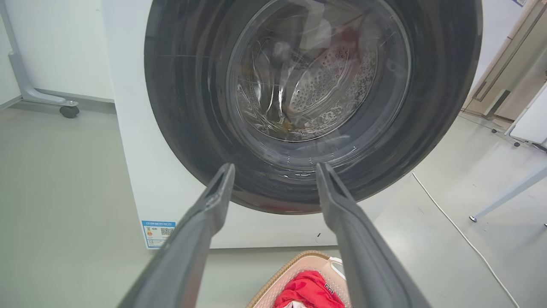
Q: How far does the surface at (112,235) lie from the point of view of this shot (inches)?
A: The camera is 22 in from the surface at (112,235).
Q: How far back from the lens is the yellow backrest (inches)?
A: This photo doesn't show any yellow backrest.
Q: Next: the surface at (326,156) or the surface at (105,171), which is closer to the camera?
A: The surface at (326,156), it seems.
Q: Give a pixel on the basket, and its distance along the optical axis in inches.
A: (277,280), 17 in
